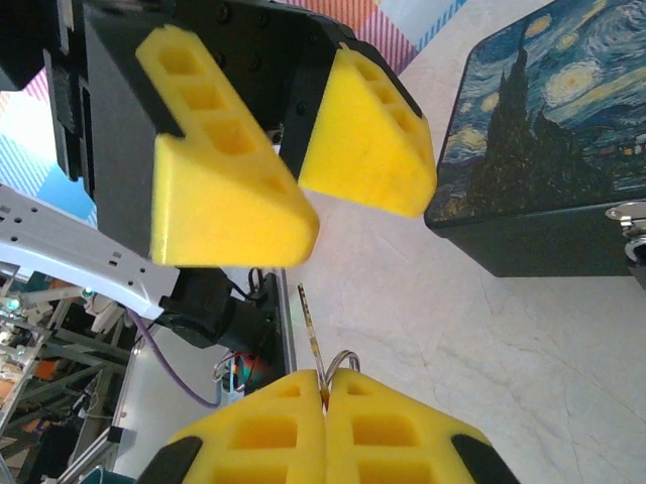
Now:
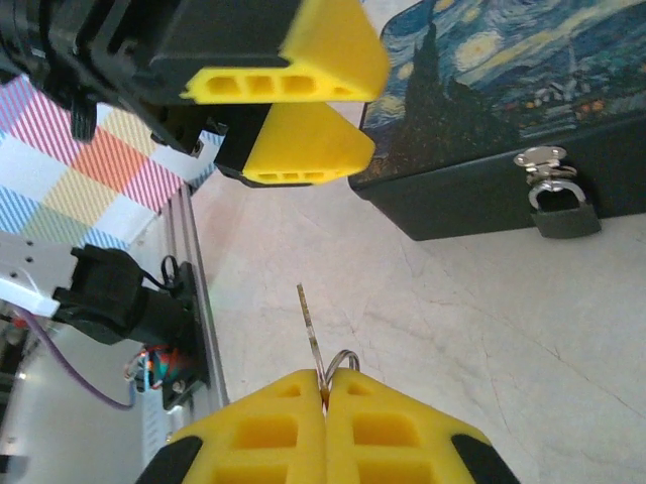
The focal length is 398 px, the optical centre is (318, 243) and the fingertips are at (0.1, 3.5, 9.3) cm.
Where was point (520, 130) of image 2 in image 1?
[614, 180]
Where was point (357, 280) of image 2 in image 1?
[433, 311]
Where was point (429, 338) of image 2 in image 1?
[505, 384]
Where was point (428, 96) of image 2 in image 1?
[512, 132]
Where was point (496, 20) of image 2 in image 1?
[595, 49]
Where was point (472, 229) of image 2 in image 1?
[560, 272]
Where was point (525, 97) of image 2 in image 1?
[623, 142]
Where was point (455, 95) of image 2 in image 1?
[542, 133]
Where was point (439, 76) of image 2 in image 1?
[526, 110]
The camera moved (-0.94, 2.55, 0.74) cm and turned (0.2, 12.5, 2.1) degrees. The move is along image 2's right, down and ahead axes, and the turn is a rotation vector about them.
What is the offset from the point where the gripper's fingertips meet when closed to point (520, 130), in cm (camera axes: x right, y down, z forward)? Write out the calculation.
In image 1: (614, 180)
Lens distortion: small
Without the rotation = (614, 180) rotated by (-0.2, -12.5, -2.1) degrees = (494, 181)
Parallax in y = 181 − 130 = 51 px
Pixels from centre = 181 − 243 = -62 px
Depth = (focal length × move down − pixels from centre × move ahead) ÷ parallax = (398 × 2.55 − (-62) × 0.74) ÷ 51 = (1014.9 − (-45.88)) ÷ 51 = 1060.78 ÷ 51 = 20.8 cm
Right of the camera ≈ 10.7 cm
Down from the camera ≈ -6.0 cm
From the fingertips = (right, down, depth) − fingertips = (10.7, -6.0, 20.8) − (0.1, 3.5, 9.3) = (10.6, -9.5, 11.5) cm
Between the fingers? no
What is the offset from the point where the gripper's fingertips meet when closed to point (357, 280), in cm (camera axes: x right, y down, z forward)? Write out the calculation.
In image 1: (433, 311)
Lens distortion: small
Without the rotation = (433, 311) rotated by (-0.2, -12.5, -2.1) degrees = (346, 307)
Parallax in y = 307 − 280 = 27 px
Pixels from centre = 307 − 243 = 64 px
Depth = (focal length × move down − pixels from centre × move ahead) ÷ parallax = (398 × 2.55 − 64 × 0.74) ÷ 27 = (1014.9 − 47.36) ÷ 27 = 967.54 ÷ 27 = 35.8 cm
Right of the camera = (x − centre x) × depth ÷ focal length = (357 − 318) × 35.8 ÷ 398 = 3.5 cm
Down from the camera = (y − centre y) × depth ÷ focal length = (280 − 243) × 35.8 ÷ 398 = 3.3 cm
From the fingertips = (right, down, depth) − fingertips = (3.5, 3.3, 35.8) − (0.1, 3.5, 9.3) = (3.4, -0.2, 26.5) cm
Between the fingers? no
